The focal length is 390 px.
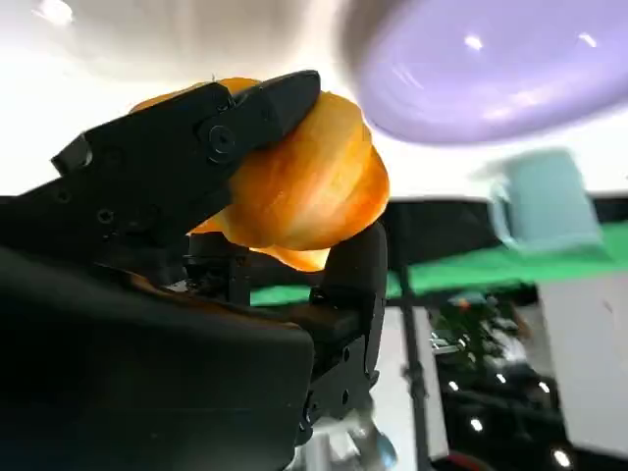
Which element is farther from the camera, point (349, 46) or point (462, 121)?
point (462, 121)

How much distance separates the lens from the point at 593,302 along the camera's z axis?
87.62 inches

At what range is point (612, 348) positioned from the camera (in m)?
2.131

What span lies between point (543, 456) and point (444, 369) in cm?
127.0

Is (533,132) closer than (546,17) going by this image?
No

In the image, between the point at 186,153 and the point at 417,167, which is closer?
the point at 186,153

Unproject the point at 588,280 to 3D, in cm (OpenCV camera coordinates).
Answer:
(161.5, 24.3, 224.5)

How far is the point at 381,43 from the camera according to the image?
6.79 inches

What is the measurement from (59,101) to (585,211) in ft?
1.508

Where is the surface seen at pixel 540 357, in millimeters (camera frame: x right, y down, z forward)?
(2264, 1193, 3823)

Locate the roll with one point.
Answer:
(314, 186)

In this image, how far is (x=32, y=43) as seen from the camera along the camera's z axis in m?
0.178

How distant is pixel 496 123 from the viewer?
0.912 ft

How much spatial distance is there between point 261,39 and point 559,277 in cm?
103.3

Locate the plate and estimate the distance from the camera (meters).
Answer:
(481,69), 0.231 meters

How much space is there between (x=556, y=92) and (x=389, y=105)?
0.388ft

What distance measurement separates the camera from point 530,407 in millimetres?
4222

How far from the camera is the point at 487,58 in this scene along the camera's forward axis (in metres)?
0.222

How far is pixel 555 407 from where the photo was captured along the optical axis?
13.478 ft
